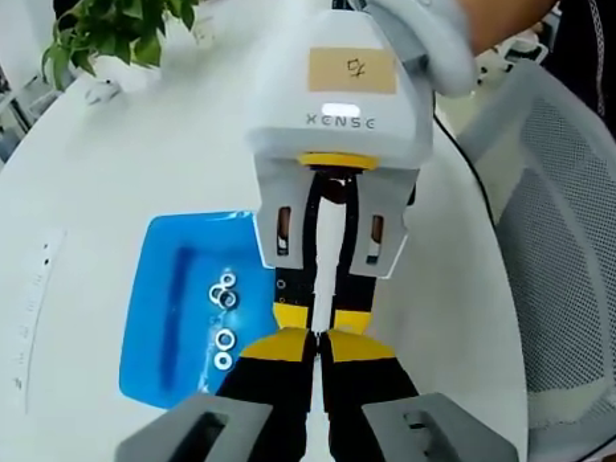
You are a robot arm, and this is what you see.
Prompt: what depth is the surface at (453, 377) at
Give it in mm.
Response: It's about 193 millimetres away.

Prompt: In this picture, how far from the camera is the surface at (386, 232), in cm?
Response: About 14.3 centimetres.

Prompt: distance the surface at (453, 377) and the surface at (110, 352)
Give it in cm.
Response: ~32.7 centimetres

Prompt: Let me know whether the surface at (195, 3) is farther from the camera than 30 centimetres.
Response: Yes

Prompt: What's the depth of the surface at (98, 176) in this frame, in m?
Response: 0.357 metres or so.

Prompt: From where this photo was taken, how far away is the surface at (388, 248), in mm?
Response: Maybe 144 millimetres.

